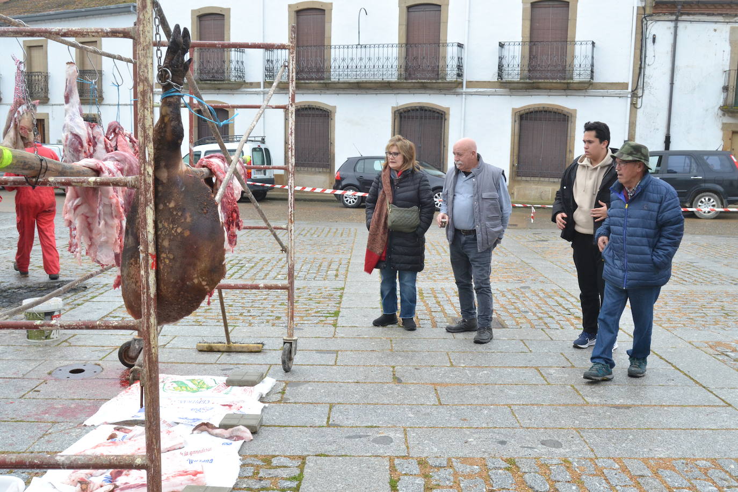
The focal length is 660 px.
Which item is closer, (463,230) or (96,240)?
(96,240)

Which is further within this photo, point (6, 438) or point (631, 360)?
point (631, 360)

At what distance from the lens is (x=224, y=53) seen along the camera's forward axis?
2466 cm

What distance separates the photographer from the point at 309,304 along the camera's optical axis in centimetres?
689

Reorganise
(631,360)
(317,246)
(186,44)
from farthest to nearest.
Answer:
(317,246) > (631,360) > (186,44)

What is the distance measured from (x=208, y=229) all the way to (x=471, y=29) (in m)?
21.5

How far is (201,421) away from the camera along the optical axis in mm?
3775

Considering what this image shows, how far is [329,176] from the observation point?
24328 mm

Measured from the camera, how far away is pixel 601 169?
17.2 ft

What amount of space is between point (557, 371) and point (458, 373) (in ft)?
2.43

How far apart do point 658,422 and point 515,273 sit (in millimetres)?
5026

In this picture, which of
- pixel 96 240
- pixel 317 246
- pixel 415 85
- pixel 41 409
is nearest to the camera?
pixel 96 240

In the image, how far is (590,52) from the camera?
2161 centimetres

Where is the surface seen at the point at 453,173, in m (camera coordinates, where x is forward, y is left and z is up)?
(5.86, -0.75, 0.65)

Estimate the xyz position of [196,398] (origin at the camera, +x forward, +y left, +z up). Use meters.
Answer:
(4.12, 1.08, -0.95)

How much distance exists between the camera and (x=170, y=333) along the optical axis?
5.66 metres

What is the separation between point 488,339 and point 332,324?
1.44 meters

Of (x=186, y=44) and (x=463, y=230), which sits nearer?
(x=186, y=44)

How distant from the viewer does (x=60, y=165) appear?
8.24 ft

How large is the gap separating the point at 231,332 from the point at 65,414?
77.7 inches

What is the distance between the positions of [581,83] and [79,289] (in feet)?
59.9

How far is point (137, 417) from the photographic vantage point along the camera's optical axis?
3.81m

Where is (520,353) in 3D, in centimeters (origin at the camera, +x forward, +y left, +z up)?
(531, -122, -86)
